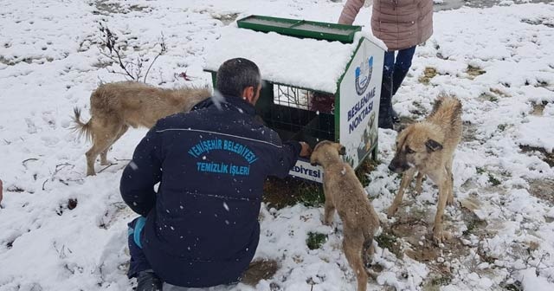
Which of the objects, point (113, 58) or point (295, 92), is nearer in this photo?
point (295, 92)

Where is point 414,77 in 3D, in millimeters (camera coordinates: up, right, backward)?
(1318, 2661, -7879)

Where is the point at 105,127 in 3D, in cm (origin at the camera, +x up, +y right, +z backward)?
(24, -229, -541)

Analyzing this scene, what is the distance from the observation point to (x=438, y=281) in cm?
378

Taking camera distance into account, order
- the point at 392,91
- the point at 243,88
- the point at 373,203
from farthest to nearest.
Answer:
the point at 392,91
the point at 373,203
the point at 243,88

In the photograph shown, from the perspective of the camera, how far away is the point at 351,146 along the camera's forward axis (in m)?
4.72

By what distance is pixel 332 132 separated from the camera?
17.0ft

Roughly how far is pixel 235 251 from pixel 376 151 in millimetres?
2897

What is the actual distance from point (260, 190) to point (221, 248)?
21.4 inches

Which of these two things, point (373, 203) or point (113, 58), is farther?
point (113, 58)

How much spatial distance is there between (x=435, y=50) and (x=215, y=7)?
6909mm

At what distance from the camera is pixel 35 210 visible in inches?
189

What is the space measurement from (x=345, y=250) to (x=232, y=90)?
1.77 meters

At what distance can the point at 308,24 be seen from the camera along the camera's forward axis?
4.81 m

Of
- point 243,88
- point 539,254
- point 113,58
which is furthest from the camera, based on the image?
point 113,58

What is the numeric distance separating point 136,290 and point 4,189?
3044 mm

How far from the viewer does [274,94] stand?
5.45 meters

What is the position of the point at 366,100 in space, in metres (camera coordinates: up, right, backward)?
(0.55, 1.08, -4.90)

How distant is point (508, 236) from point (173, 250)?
11.1 ft

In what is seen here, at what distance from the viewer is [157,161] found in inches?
127

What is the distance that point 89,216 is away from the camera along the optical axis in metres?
4.68

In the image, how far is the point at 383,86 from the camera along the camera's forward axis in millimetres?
6172

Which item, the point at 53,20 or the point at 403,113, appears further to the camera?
the point at 53,20
